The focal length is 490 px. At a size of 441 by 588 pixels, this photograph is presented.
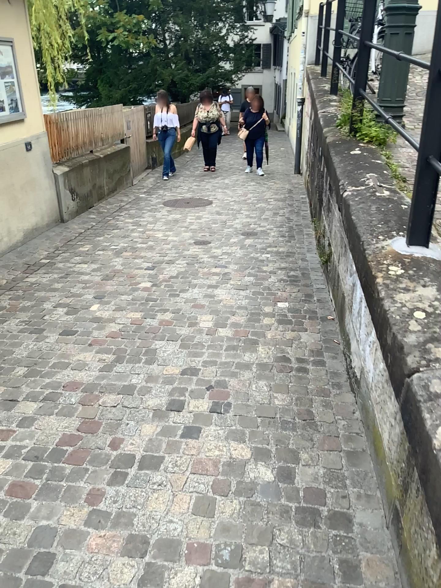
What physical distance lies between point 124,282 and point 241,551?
106 inches

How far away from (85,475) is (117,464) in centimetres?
13

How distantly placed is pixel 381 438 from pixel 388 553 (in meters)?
0.48

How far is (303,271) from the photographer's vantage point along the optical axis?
13.6 feet

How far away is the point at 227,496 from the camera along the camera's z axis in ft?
6.03

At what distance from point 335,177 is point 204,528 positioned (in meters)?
2.11

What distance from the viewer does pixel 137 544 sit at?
5.38 ft

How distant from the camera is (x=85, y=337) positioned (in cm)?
307

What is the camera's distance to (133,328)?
3.19 meters

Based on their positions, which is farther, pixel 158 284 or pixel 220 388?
pixel 158 284

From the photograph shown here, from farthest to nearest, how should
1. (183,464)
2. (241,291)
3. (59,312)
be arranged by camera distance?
(241,291)
(59,312)
(183,464)

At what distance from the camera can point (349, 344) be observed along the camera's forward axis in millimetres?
2871

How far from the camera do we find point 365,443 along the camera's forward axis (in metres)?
2.09

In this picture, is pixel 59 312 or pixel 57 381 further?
pixel 59 312

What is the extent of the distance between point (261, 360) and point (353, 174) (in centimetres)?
120

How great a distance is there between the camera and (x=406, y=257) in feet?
6.17

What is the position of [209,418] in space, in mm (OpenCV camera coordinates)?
(-49, 609, 2285)

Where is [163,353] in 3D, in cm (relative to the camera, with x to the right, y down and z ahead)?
(-33, 39, 287)

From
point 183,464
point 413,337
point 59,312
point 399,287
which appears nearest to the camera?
point 413,337

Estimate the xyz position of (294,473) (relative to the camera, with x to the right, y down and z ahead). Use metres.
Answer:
(0.30, 0.74, 1.94)

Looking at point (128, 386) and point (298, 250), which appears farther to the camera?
point (298, 250)

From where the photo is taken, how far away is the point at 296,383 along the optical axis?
2.55 metres

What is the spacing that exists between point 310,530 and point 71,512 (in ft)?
2.80
